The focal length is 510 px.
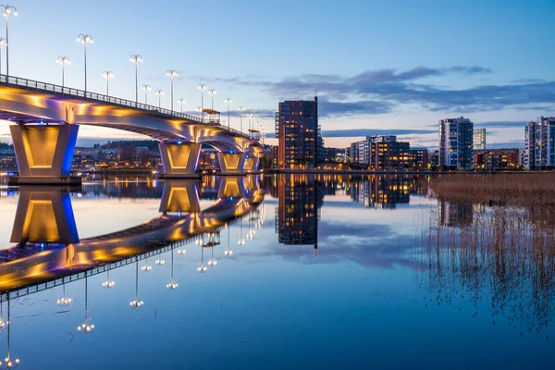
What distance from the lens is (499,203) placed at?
105ft

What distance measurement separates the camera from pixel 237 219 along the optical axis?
2686 centimetres

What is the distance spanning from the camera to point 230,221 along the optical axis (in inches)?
1019

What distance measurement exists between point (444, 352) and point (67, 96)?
181ft

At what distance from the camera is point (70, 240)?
18906 mm

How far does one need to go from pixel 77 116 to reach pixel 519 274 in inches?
2318

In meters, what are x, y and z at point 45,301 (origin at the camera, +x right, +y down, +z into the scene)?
(-4.68, 2.34, 10.26)

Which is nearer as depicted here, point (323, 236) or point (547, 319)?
point (547, 319)

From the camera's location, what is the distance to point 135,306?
991 centimetres

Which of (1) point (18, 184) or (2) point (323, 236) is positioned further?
(1) point (18, 184)

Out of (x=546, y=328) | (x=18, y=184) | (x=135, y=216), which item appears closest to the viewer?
(x=546, y=328)

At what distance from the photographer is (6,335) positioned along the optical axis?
818 cm

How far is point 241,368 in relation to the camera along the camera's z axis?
6961 mm

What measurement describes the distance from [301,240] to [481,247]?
711 centimetres

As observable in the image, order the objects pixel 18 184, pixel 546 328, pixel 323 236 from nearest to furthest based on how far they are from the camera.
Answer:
pixel 546 328, pixel 323 236, pixel 18 184

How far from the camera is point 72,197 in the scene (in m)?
45.0

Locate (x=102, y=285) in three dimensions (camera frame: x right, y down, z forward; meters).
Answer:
(-4.03, 2.31, 11.69)

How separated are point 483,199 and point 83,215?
26599 mm

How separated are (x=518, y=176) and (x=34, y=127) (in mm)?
54258

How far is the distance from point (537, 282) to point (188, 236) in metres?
12.7

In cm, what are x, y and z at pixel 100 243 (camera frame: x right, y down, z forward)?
(-629, 209, 1805)

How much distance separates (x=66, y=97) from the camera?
181 feet

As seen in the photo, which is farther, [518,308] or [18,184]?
[18,184]
